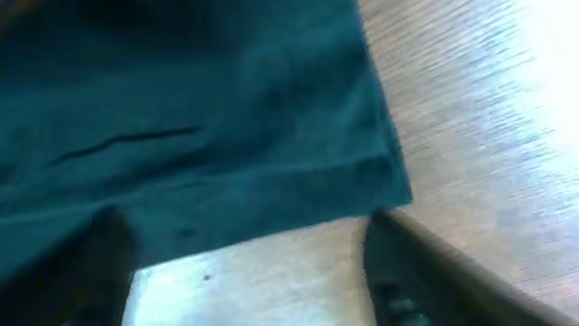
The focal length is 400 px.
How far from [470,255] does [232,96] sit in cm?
12.4

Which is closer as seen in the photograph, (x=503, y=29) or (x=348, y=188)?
(x=503, y=29)

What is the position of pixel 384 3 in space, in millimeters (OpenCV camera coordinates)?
(30, -51, 131)

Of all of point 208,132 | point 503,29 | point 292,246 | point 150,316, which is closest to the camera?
point 503,29

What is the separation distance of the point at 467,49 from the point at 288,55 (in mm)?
58

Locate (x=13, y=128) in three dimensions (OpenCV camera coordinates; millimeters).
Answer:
(-120, -15, 163)

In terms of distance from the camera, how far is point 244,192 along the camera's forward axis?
175mm

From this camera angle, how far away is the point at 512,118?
0.490 ft

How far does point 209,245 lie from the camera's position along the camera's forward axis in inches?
7.74

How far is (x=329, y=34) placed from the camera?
0.136 meters

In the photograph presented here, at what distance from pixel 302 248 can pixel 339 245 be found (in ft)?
0.057

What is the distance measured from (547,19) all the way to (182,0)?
4.51 inches

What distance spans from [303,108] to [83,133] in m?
0.095

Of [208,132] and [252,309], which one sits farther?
[252,309]

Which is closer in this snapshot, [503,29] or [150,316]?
[503,29]

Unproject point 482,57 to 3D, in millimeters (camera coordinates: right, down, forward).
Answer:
(63, -34, 138)

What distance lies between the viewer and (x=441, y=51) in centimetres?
13.8

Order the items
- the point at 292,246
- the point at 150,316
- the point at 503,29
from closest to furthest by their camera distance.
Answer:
the point at 503,29 → the point at 292,246 → the point at 150,316

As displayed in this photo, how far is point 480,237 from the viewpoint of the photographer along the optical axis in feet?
0.586

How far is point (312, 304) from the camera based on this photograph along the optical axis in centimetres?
21.2

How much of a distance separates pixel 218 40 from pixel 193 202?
0.248 ft

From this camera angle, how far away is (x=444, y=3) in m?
0.130

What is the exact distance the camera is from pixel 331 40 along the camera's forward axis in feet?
0.450
